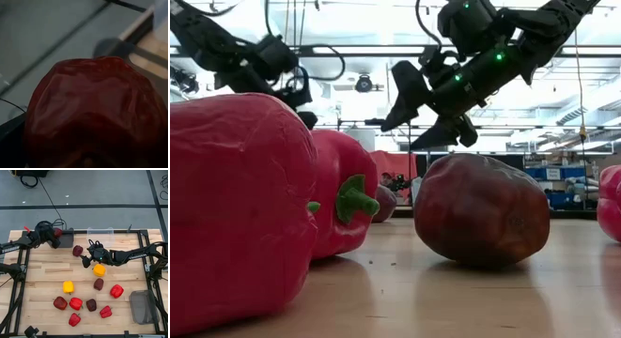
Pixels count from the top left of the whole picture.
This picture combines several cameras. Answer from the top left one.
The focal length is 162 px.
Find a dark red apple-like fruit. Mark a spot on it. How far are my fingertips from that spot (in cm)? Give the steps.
Where the fingertips would meet: at (92, 119), depth ~ 11.0 cm
Dark red apple-like fruit: at (96, 117), depth ~ 6.5 cm
Forward = object depth - fingertip depth = 6.5 - 11.0 = -4.5 cm
Right of the fingertips ~ -0.2 cm
Down from the fingertips ~ -0.9 cm
Straight-line distance = sqrt(forward**2 + right**2 + down**2) = sqrt((-4.5)**2 + (-0.2)**2 + (-0.9)**2) = 4.6 cm
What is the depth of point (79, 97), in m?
0.07
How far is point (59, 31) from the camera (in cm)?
171.4
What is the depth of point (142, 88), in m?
0.08
